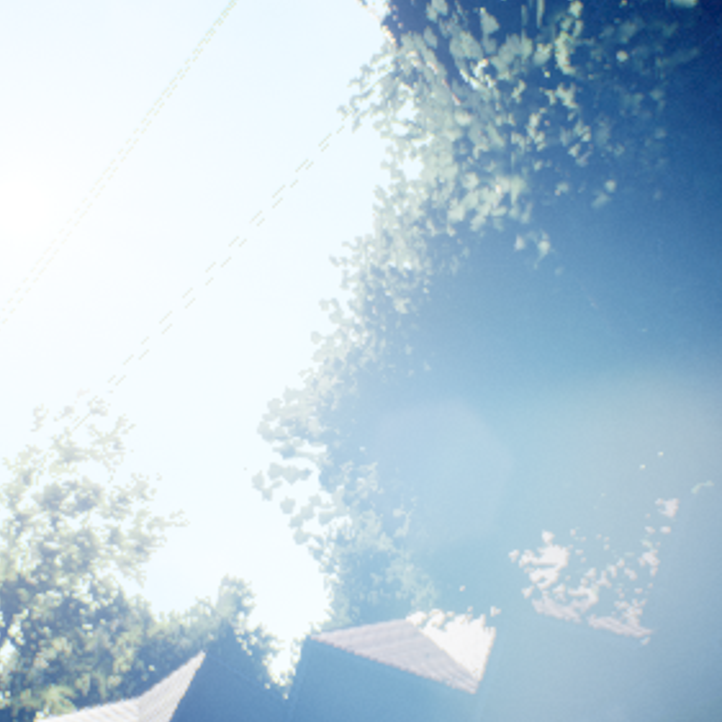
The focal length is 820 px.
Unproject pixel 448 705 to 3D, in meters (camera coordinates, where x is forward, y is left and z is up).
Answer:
(22.84, -2.48, -9.87)

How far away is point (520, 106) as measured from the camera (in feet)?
25.9

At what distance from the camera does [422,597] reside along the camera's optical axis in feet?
55.8

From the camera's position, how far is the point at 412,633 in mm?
27618

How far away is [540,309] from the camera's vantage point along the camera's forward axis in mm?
11205

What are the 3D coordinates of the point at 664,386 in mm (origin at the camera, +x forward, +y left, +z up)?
(7634, -2788, -267)

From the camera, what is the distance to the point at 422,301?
12220 millimetres

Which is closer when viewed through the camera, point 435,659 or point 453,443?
point 453,443

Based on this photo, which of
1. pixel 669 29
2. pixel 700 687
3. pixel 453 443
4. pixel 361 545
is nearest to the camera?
pixel 669 29

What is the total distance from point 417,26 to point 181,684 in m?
31.8

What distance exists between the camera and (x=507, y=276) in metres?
11.3

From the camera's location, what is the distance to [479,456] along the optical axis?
1054 cm

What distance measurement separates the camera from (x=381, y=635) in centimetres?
2673

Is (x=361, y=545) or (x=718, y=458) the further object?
(x=361, y=545)

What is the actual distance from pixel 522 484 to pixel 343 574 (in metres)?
60.8

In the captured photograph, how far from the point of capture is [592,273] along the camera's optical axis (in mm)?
8262

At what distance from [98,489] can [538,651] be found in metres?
15.1

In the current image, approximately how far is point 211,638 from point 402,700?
161ft

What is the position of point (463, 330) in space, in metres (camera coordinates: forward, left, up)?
(11.16, -1.38, 0.37)

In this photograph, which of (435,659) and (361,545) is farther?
(361,545)

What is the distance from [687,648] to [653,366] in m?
14.3

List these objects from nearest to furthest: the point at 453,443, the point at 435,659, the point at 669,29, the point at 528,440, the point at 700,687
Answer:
the point at 669,29
the point at 528,440
the point at 453,443
the point at 700,687
the point at 435,659

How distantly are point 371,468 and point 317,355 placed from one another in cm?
278
